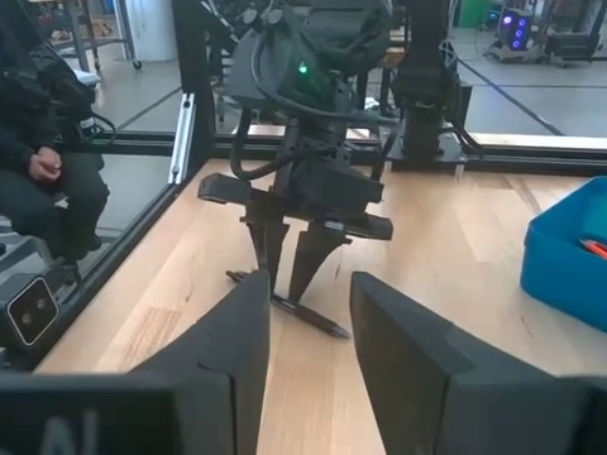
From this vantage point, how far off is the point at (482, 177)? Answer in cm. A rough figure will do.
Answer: Around 64 cm.
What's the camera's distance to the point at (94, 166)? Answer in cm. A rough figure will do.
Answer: 145 cm from the camera.
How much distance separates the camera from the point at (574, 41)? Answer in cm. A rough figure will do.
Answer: Around 464 cm.
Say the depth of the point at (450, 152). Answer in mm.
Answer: About 660 mm from the camera.
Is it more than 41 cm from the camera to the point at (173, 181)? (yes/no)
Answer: yes
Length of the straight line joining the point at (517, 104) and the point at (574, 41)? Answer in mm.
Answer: Around 1638 mm.
